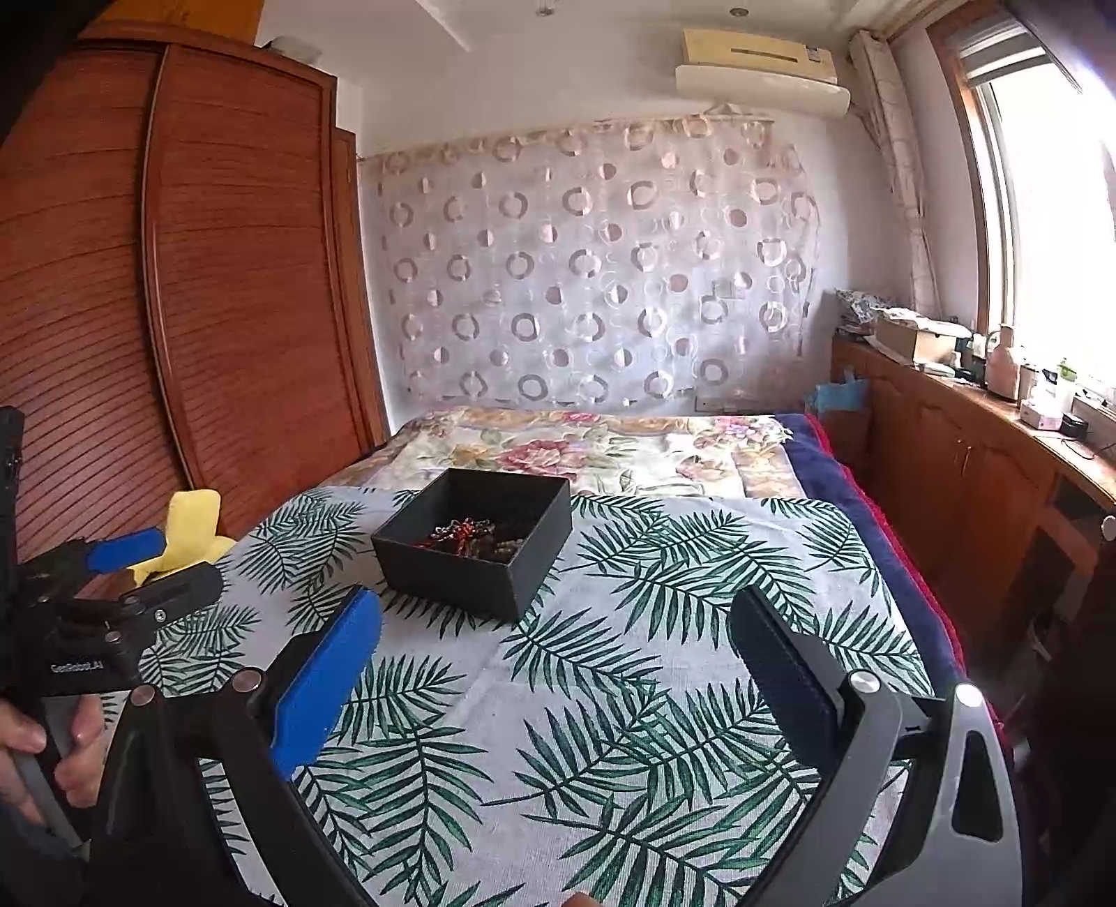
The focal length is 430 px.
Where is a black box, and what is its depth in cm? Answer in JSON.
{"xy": [482, 587], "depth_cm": 29.7}
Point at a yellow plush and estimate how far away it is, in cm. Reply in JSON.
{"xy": [192, 511], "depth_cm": 53.5}
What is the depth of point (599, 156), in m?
1.680
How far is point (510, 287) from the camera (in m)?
2.054
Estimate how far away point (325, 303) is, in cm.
118.7
